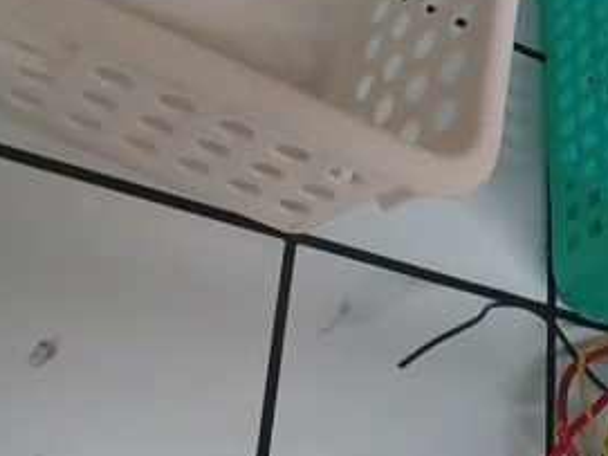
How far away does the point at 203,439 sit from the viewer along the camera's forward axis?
0.237 metres

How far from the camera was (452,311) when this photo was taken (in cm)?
28.4

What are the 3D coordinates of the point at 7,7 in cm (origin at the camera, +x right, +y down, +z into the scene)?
(-5.4, -4.0, 16.1)

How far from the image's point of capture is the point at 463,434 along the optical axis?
273 mm

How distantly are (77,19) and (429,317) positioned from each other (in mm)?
156

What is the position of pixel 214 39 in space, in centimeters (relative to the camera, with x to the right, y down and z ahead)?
(-2.7, -5.8, 27.0)

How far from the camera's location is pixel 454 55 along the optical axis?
0.225 meters

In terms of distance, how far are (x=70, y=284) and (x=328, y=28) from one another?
0.121m

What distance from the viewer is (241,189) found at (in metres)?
0.240

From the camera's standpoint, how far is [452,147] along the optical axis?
20.6cm

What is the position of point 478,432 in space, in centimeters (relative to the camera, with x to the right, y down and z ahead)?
(5.4, 6.3, 27.6)

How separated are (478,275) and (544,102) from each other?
0.080 m

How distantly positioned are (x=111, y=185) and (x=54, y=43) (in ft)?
0.253

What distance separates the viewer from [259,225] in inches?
10.28

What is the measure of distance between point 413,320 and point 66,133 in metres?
0.118

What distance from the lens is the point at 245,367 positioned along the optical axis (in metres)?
0.247

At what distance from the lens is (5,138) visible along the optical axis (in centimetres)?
23.5

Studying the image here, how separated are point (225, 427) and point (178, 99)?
9.3cm
